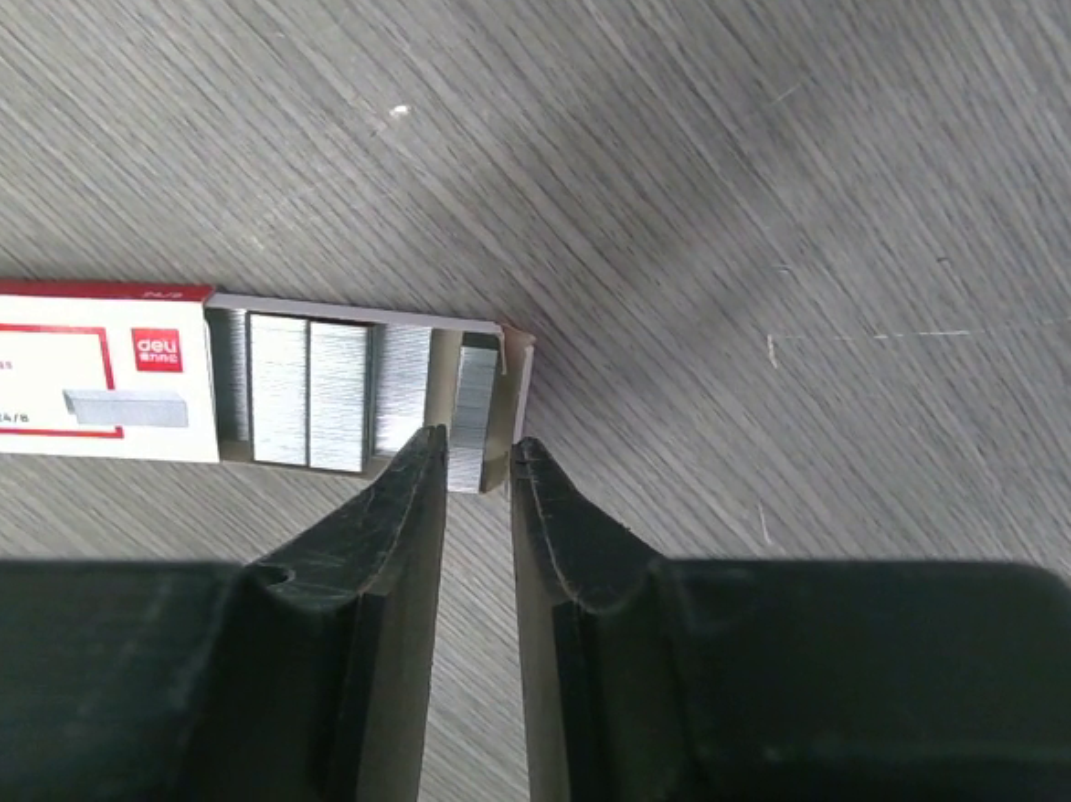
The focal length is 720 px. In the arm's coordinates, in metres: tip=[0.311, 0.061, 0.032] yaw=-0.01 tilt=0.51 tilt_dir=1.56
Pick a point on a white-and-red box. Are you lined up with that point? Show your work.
White-and-red box: pixel (37, 368)
Going straight down, the gripper lands at: (476, 424)
Error right in the picture ≈ -0.093 m
Error up in the picture ≈ 0.015 m
Picture right, in the arm's axes = (cos(yaw), sin(yaw)) = (cos(-0.01), sin(-0.01)) = (1.000, -0.010)
Picture up, in the arm's axes = (-sin(yaw), cos(yaw)) = (0.010, 1.000)
Move = error right · picture right + error up · picture up = -0.093 · (1.000, -0.010) + 0.015 · (0.010, 1.000) = (-0.093, 0.016) m
Goal = tip + move = (0.311, 0.061) + (-0.093, 0.016) = (0.218, 0.077) m
Length of the move = √((-0.093)² + 0.016²) = 0.094 m
Lined up (within 0.02 m)? 0.094 ≥ 0.02, so no
